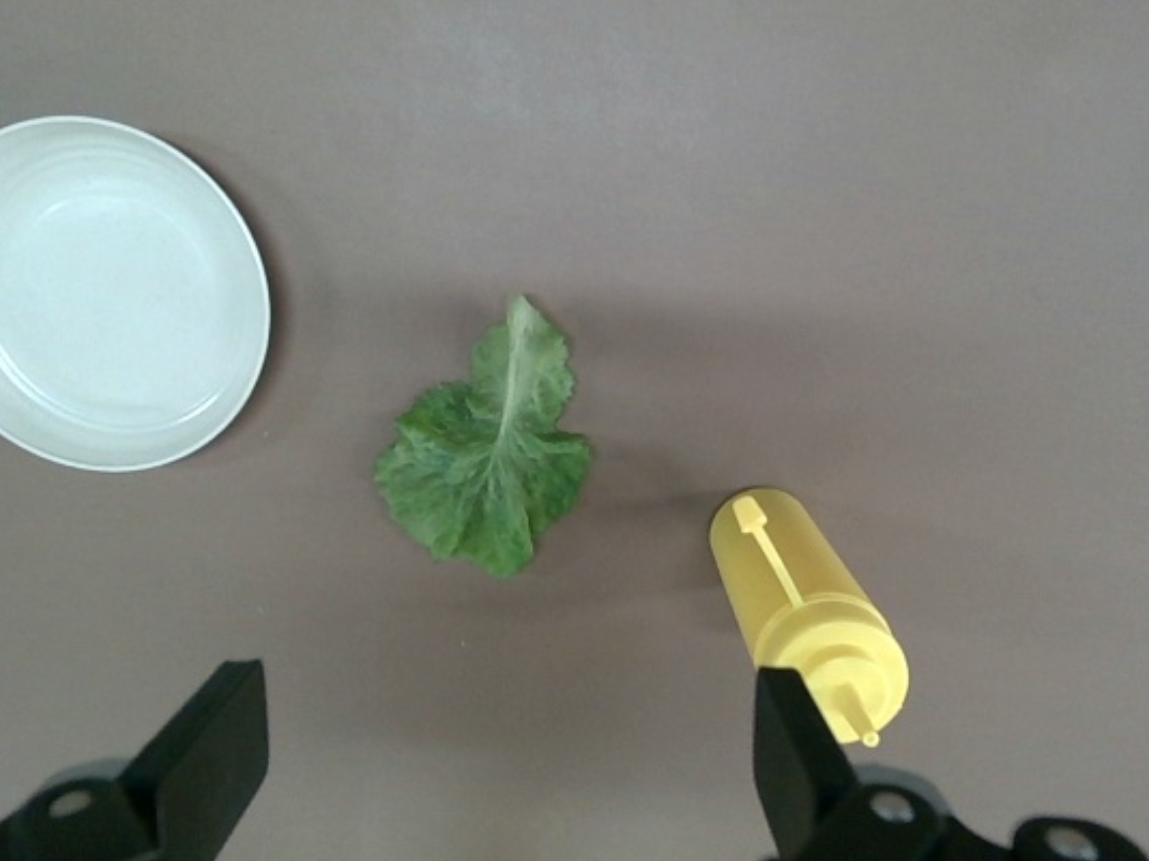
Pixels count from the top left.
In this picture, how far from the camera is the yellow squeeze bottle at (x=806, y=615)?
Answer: From the lens, the yellow squeeze bottle at (x=806, y=615) is about 36.1 cm away.
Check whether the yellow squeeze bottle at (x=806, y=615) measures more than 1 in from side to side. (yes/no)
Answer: yes
